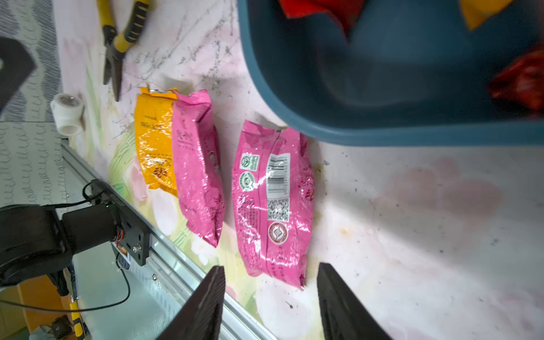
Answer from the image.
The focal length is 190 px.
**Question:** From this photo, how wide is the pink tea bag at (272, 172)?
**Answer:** 6.1 cm

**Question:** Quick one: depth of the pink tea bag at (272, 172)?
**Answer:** 13.4 cm

